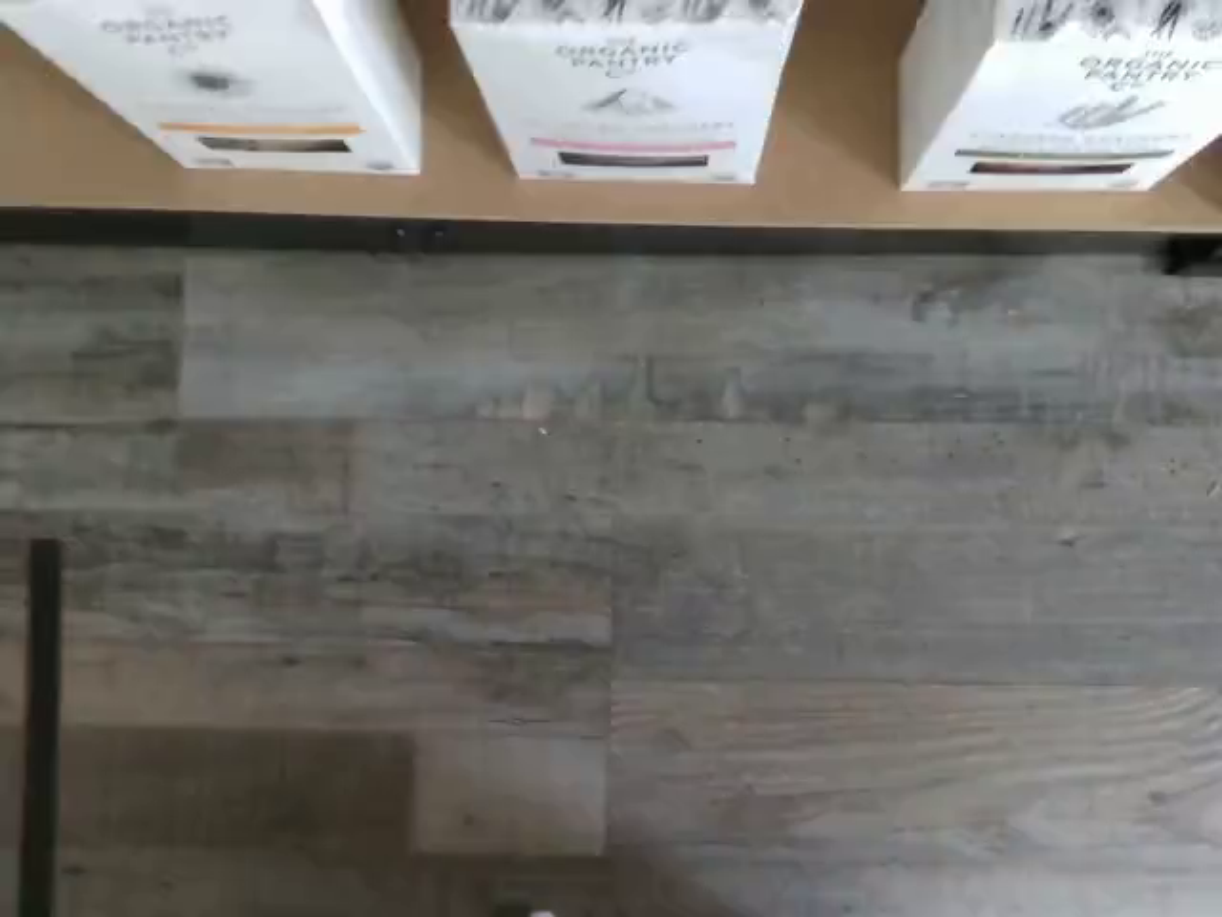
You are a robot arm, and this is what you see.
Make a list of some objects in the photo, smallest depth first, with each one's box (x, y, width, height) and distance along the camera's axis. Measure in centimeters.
- white cardboard box: [901, 0, 321, 191]; 44.4 cm
- white cardboard box: [451, 0, 351, 183]; 45.5 cm
- white cardboard box: [0, 0, 422, 174]; 47.8 cm
- wooden shelf: [0, 0, 1222, 233]; 58.0 cm
- black metal bar: [17, 539, 46, 378]; 64.5 cm

